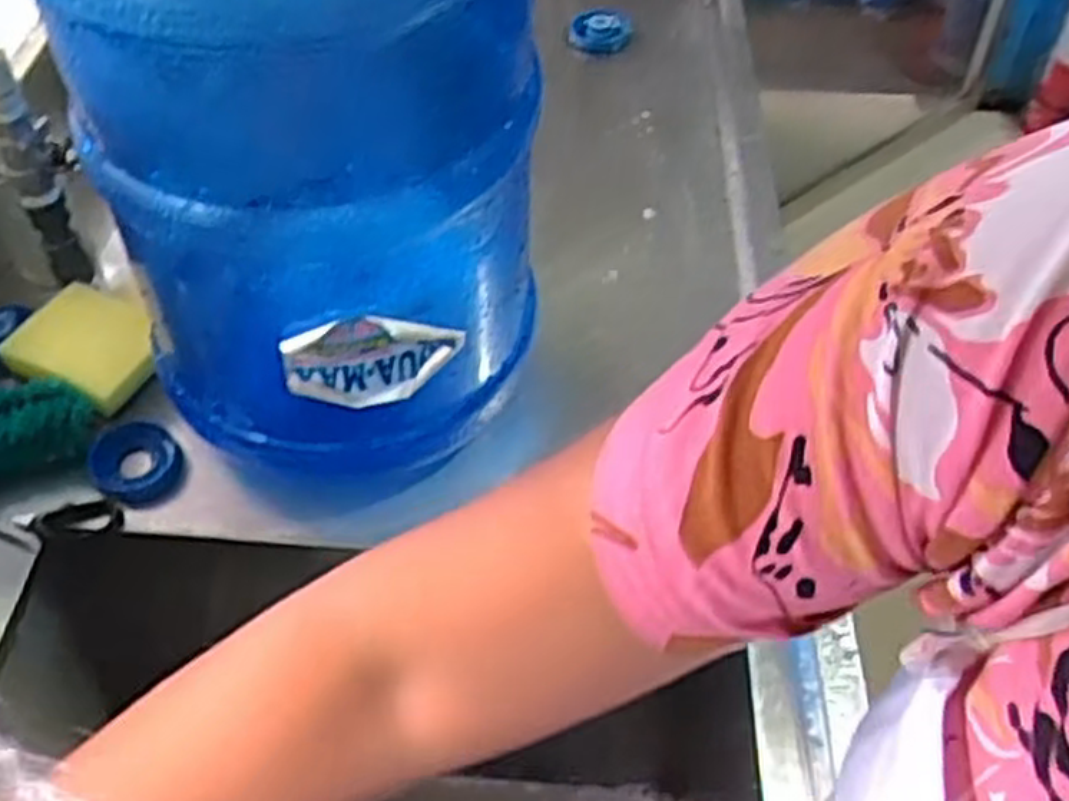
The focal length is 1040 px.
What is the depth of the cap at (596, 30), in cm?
101.6
